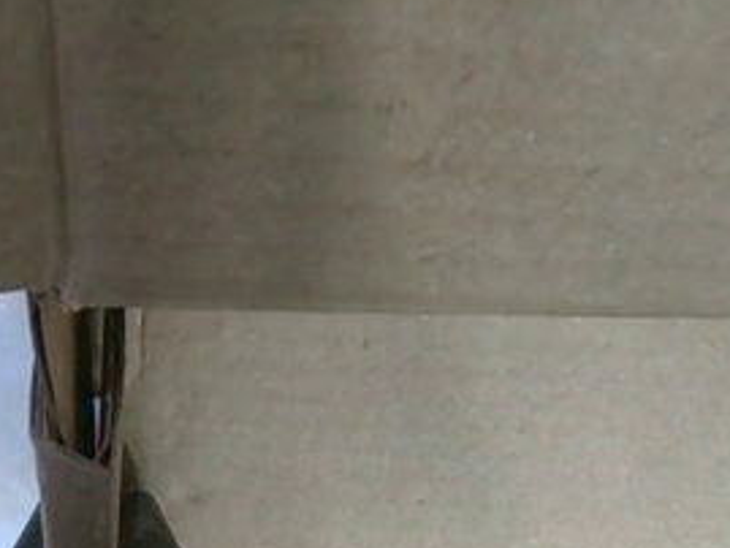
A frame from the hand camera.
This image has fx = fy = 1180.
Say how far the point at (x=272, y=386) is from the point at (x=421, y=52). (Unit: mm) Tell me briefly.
The estimated distance from the point at (x=421, y=52) to the point at (x=272, y=386) is 65 millimetres.
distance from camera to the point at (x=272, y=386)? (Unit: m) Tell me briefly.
From the lens, the point at (x=272, y=386) is about 0.143 metres away.
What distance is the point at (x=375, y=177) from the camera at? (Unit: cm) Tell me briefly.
In this image, the depth of the point at (x=375, y=177) is roughly 9.1 centimetres.
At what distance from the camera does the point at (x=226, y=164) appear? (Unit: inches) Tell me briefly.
The distance from the camera to the point at (x=226, y=164) is 3.5 inches.
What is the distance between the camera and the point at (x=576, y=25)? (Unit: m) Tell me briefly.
The point at (x=576, y=25) has a depth from the camera of 0.088 metres.
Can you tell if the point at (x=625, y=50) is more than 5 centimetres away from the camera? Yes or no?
yes
